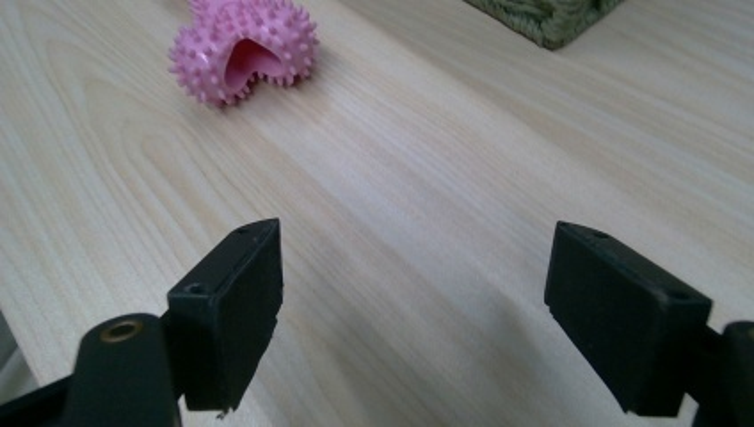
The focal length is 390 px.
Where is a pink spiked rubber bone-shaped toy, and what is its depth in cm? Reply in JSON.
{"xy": [249, 40], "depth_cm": 15.0}
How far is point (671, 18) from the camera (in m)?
0.168
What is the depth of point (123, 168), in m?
0.155
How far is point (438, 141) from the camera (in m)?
0.149
